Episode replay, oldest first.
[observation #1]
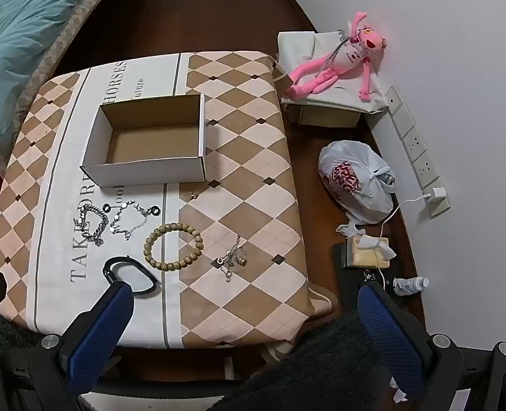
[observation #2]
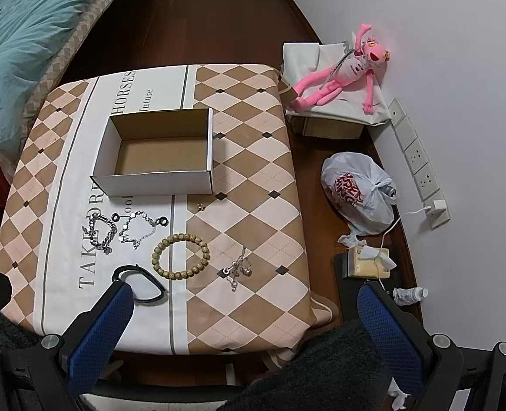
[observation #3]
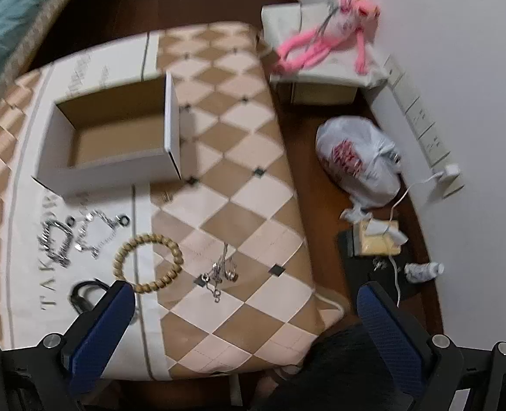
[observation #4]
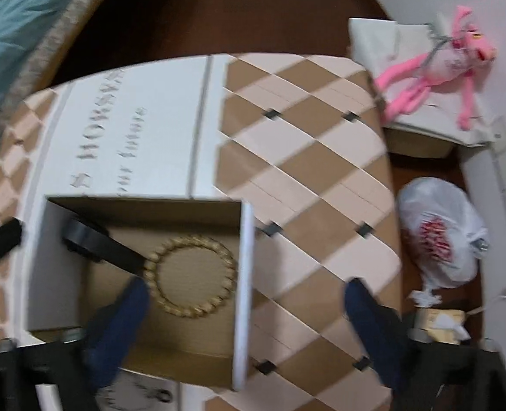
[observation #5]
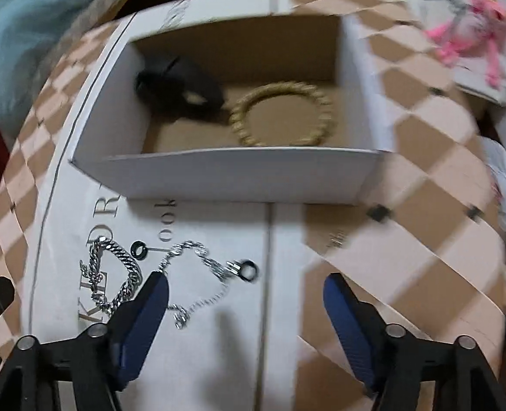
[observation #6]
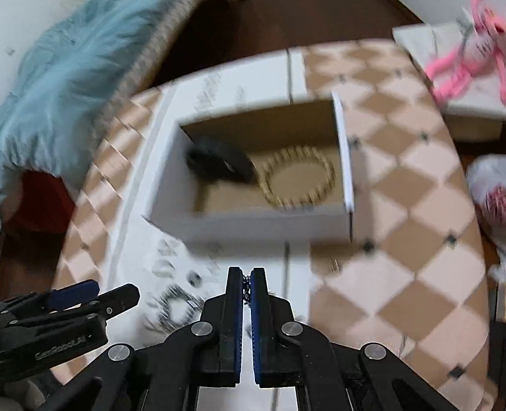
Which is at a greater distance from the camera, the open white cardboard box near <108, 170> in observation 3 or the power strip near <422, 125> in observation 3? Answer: The power strip is deeper.
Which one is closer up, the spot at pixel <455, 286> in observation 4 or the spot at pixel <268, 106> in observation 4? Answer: Should be the spot at pixel <268, 106> in observation 4.
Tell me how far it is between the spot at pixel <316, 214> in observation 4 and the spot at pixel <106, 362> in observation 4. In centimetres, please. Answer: They're about 20.1 cm apart.
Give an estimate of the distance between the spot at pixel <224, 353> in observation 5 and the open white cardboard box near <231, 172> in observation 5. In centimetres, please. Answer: Around 11.4 cm, point to point.
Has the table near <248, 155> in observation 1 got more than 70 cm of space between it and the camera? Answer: No.
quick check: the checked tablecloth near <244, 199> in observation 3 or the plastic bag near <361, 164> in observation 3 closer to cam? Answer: The checked tablecloth sits closer.
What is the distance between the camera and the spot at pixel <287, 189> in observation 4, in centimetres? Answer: Approximately 24.3 cm.
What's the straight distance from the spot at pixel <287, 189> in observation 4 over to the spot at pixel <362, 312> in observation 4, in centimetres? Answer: Approximately 16.5 cm.
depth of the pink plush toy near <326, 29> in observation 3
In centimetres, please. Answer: Around 72.2 cm.
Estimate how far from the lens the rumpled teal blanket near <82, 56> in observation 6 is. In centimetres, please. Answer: Around 50.9 cm.
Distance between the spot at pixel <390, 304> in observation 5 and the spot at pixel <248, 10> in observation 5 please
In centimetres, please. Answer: About 34.9 cm apart.
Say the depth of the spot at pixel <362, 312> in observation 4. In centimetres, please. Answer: That's 8.7 cm.
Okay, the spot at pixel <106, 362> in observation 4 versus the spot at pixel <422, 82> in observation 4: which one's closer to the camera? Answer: It looks like the spot at pixel <106, 362> in observation 4 is nearer.
